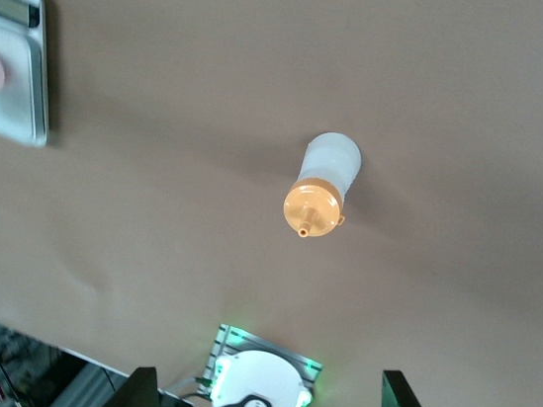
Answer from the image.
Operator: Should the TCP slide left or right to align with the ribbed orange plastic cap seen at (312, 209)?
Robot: I'm going with right.
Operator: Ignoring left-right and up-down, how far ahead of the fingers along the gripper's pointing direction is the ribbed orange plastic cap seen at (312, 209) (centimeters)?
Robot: About 19.2 centimeters along the axis.
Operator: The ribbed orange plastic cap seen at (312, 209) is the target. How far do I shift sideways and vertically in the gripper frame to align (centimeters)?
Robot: The gripper should go 2.5 centimeters to the right and 6.4 centimeters up.
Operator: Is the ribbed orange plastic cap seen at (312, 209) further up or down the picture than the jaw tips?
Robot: In the picture, the ribbed orange plastic cap seen at (312, 209) appears further up.
